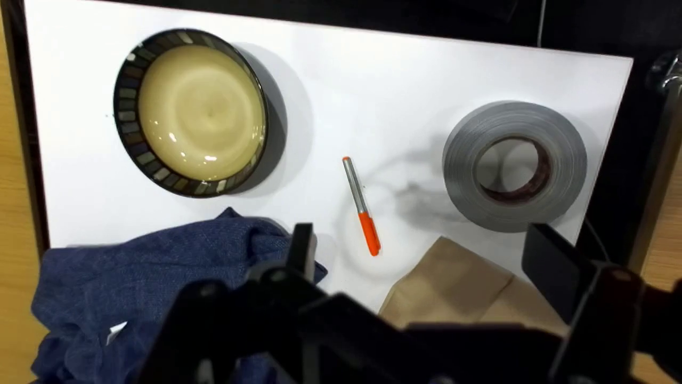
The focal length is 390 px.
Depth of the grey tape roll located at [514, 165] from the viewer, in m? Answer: The camera is 0.479 m from the grey tape roll located at [514, 165].
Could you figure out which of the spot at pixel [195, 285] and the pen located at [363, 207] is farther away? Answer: The pen located at [363, 207] sits farther back.
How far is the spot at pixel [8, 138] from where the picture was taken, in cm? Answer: Estimated at 57.3 cm.
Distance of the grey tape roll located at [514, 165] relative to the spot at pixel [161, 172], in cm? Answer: Roughly 44.6 cm in a straight line.
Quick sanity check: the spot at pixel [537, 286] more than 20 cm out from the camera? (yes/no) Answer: No.
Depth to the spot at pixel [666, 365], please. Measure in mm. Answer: About 113 mm.
